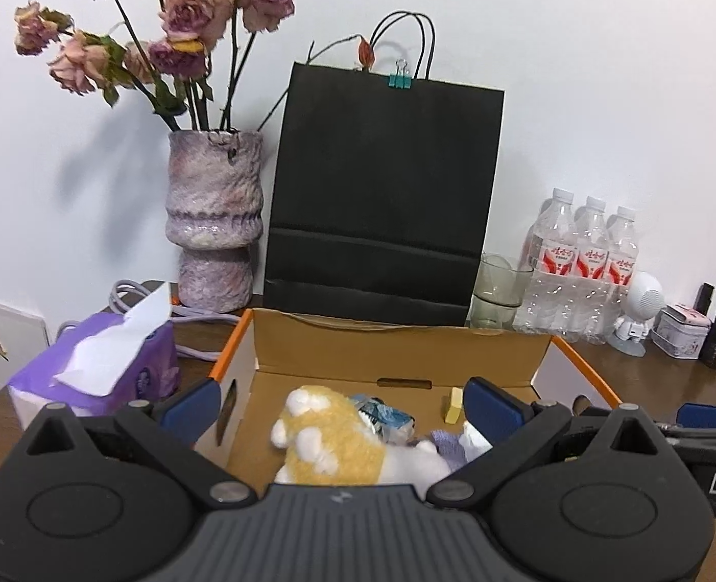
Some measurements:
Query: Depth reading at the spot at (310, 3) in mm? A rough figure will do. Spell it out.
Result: four hundred thirty-one millimetres
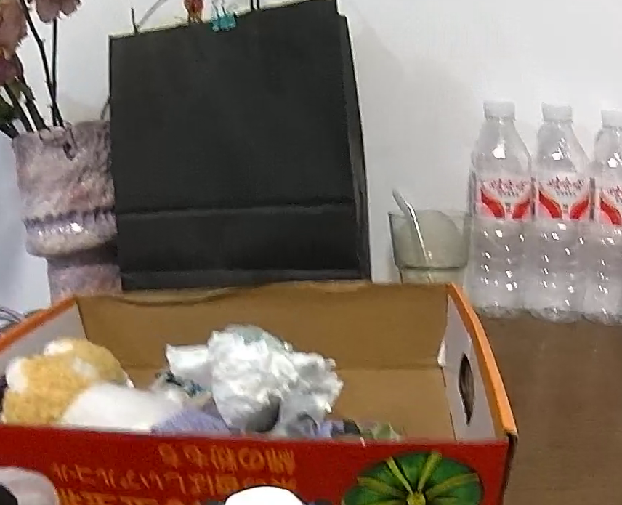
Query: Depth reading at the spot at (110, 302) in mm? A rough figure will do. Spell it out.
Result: four hundred forty-eight millimetres
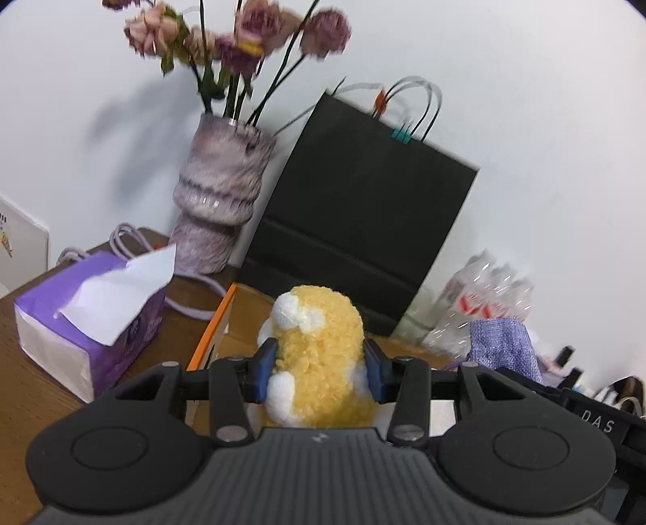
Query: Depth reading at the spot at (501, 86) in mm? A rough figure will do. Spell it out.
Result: four hundred sixteen millimetres
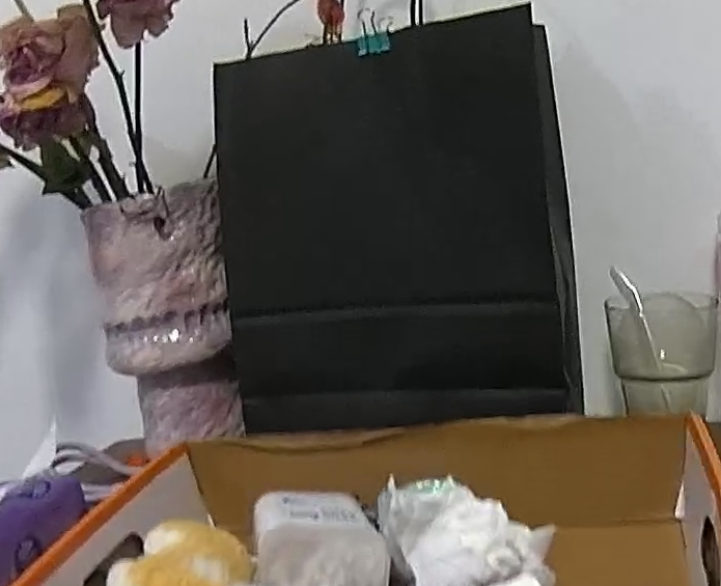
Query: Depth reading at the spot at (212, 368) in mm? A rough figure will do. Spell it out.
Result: six hundred fifty millimetres
